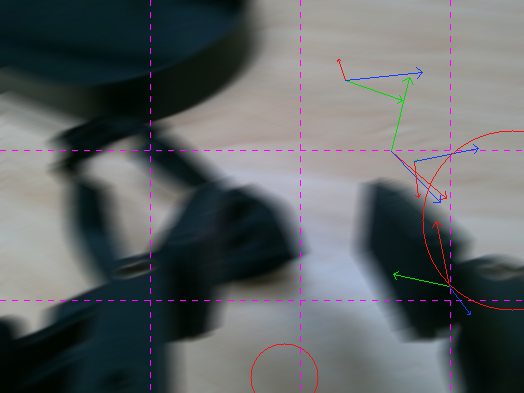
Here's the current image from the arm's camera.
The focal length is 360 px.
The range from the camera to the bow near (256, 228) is 13 centimetres.
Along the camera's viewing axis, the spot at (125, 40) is 26 centimetres out.
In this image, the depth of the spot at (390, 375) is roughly 12 centimetres.
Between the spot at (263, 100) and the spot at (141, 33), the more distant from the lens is the spot at (141, 33).
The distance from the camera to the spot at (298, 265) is 14 centimetres.
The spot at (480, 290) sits 6 centimetres from the camera.
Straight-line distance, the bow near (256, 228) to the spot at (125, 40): 21 centimetres.
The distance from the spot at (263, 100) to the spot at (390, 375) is 15 centimetres.
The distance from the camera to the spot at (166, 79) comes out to 18 centimetres.
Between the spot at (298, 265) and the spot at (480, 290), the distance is 8 centimetres.
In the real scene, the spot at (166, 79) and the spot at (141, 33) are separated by 11 centimetres, point to point.
